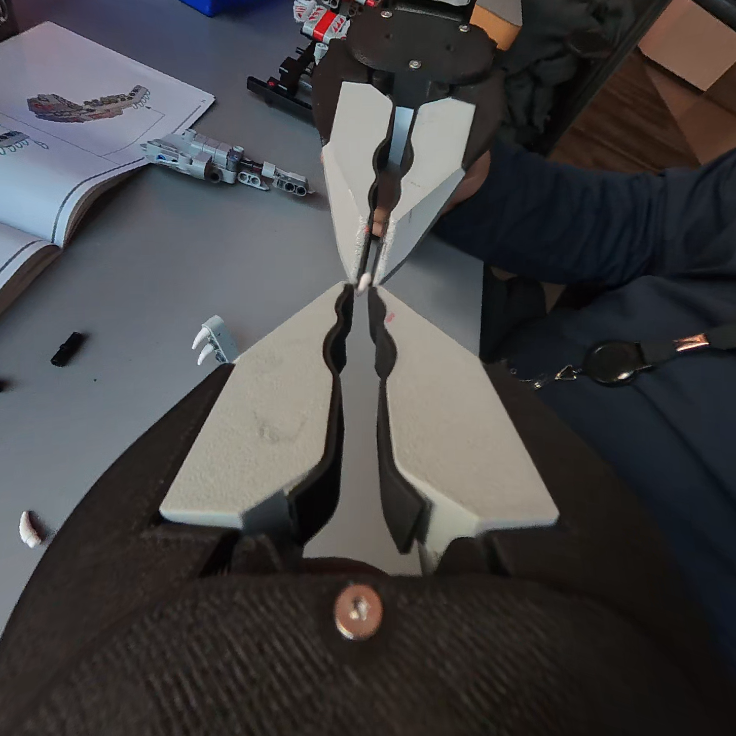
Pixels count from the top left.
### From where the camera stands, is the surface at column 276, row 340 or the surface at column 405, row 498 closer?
the surface at column 405, row 498

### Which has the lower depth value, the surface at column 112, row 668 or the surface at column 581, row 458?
the surface at column 112, row 668

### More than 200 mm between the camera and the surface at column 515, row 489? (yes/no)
no

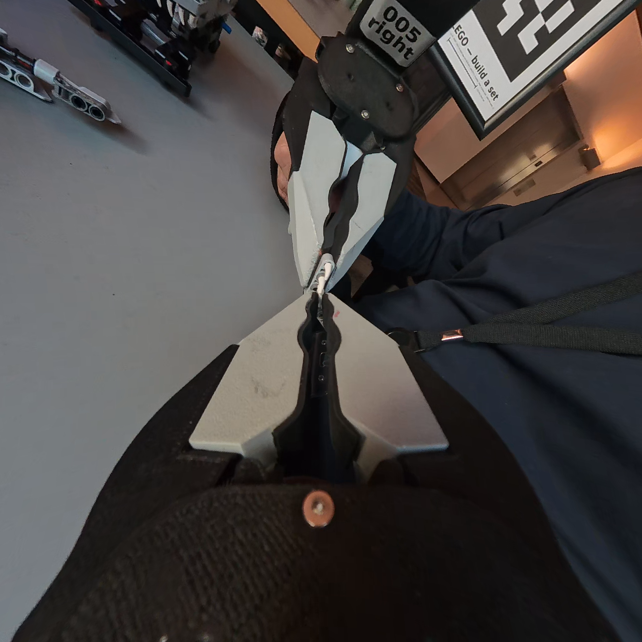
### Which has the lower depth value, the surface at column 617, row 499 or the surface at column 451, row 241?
the surface at column 617, row 499

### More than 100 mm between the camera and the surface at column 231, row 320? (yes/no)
yes

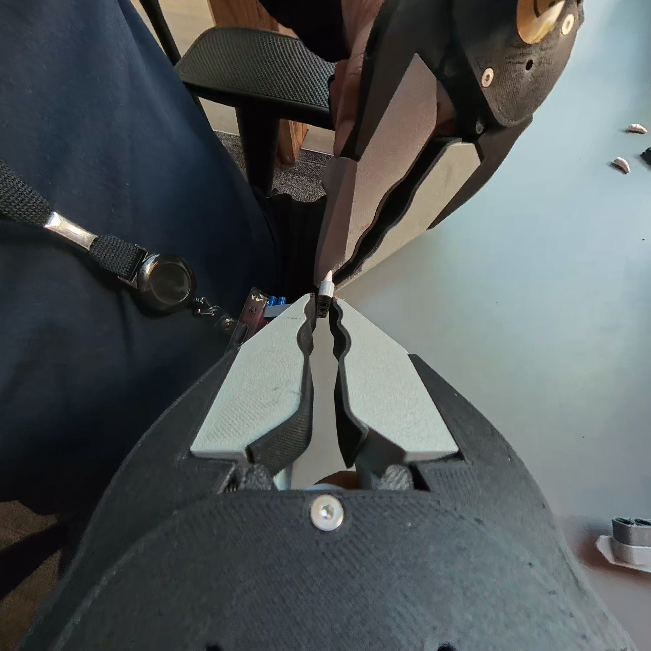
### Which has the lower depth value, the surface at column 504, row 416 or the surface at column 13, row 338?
the surface at column 13, row 338

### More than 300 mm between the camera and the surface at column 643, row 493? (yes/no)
no

